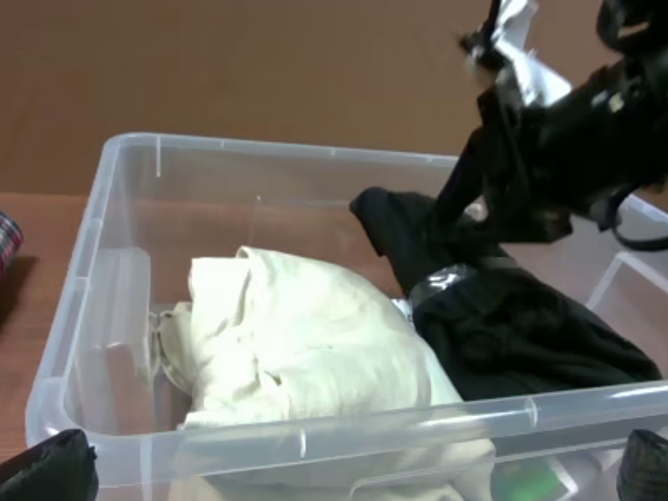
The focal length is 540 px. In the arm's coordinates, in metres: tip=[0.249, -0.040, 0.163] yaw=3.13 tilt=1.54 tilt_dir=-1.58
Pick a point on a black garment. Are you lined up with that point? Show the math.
Black garment: pixel (528, 324)
Spot straight below the gripper: below the picture
Offset right in the picture ≈ 0.104 m
Offset up in the picture ≈ 0.178 m
Picture right, in the arm's axes = (cos(yaw), sin(yaw)) = (cos(3.13), sin(3.13)) = (-1.000, 0.012)
Picture up, in the arm's axes = (-sin(yaw), cos(yaw)) = (-0.012, -1.000)
Move = offset right · picture right + offset up · picture up = 0.104 · (-1.000, 0.012) + 0.178 · (-0.012, -1.000) = (-0.106, -0.177) m
New position = tip + move = (0.249, -0.040) + (-0.106, -0.177) = (0.143, -0.217) m
Length of the move = √((-0.106)² + (-0.177)²) = 0.206 m
Lined up (within 0.02 m)? 0.206 ≥ 0.02, so no
